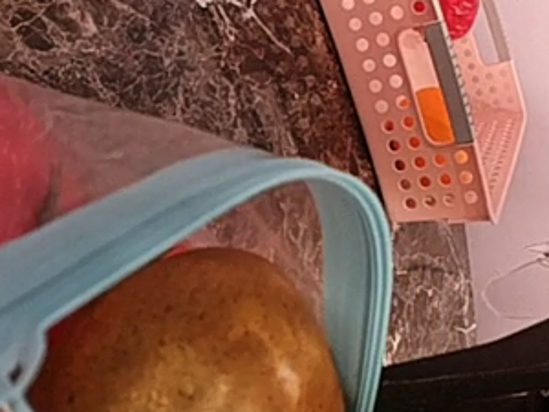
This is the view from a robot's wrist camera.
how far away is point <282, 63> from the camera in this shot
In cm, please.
36.5 centimetres from the camera.
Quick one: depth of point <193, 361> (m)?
Somewhere near 0.085 metres.
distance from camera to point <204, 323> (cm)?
It's roughly 8.9 centimetres from the lens.
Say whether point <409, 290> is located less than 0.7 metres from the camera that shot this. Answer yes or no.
yes
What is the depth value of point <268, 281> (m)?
0.102 metres from the camera.
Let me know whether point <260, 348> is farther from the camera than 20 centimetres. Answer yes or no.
no
